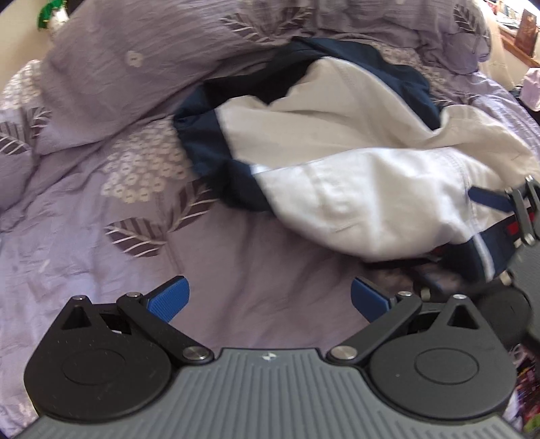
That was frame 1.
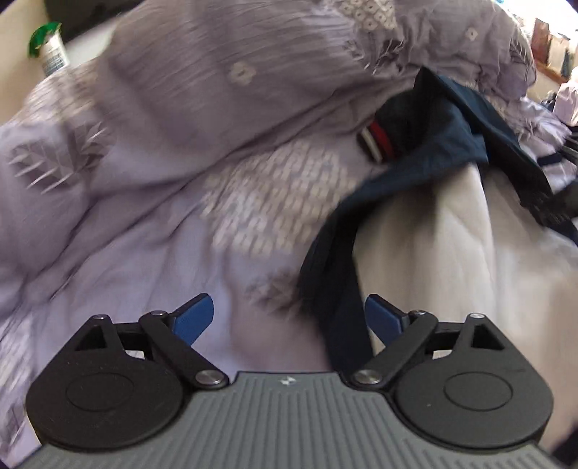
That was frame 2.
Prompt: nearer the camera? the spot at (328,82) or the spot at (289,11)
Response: the spot at (289,11)

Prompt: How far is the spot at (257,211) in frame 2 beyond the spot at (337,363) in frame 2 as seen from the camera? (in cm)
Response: roughly 8.7 cm

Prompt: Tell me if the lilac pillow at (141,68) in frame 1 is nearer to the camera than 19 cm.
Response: no

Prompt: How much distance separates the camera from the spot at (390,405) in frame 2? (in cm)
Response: roughly 5.2 cm

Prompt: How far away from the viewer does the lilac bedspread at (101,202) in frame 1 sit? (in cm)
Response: roughly 32.0 cm

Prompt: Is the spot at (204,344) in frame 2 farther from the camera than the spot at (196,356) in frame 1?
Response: yes

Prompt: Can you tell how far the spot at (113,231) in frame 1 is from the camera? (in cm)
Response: roughly 29.6 cm

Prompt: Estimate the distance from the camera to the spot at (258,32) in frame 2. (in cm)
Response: roughly 25.5 cm

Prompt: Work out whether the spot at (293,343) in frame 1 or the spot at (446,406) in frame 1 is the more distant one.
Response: the spot at (293,343) in frame 1

